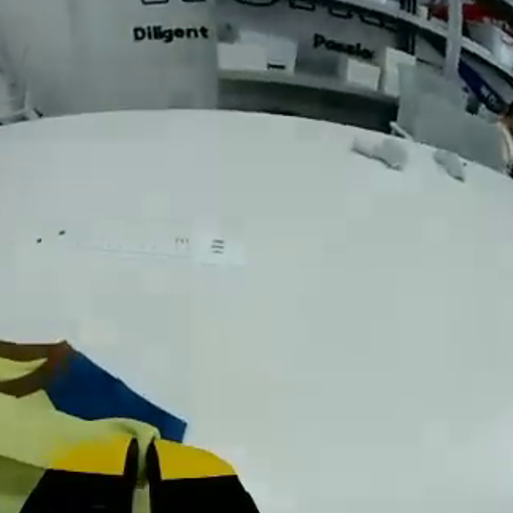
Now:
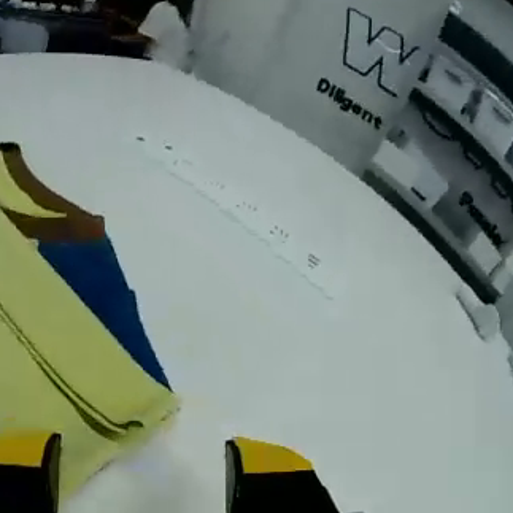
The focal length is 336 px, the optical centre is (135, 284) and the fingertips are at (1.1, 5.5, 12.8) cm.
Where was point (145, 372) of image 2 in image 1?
[158, 430]
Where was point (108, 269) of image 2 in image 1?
[93, 375]
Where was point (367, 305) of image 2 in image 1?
[280, 245]
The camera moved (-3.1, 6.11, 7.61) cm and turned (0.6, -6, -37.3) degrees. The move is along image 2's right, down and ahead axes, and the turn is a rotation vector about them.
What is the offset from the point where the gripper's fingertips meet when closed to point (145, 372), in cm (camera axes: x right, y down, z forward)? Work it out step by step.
Same point in image 1: (158, 430)
Lens distortion: too large to triangulate
Depth by eye ≈ 15.5 cm
Right of the camera = (x - centre x) × depth / focal length = (145 - 135) × 15.5 / 336 = 0.5 cm
Down from the camera = (y - centre y) × depth / focal length = (372 - 284) × 15.5 / 336 = 4.1 cm
Offset = (right, down, depth) - fingertips = (0.5, 4.1, 15.5) - (1.1, 5.5, 12.8) = (-0.6, -1.4, 2.7) cm
Between the fingers? no
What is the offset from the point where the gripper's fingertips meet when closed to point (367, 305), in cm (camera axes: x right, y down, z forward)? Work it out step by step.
Same point in image 1: (280, 245)
Lens distortion: too large to triangulate
Depth by eye ≈ 27.6 cm
Right of the camera ≈ 23.0 cm
Down from the camera ≈ 2.1 cm
Offset = (right, down, depth) - fingertips = (23.0, 2.1, 27.6) - (1.1, 5.5, 12.8) = (21.9, -3.4, 14.8) cm
Between the fingers? no
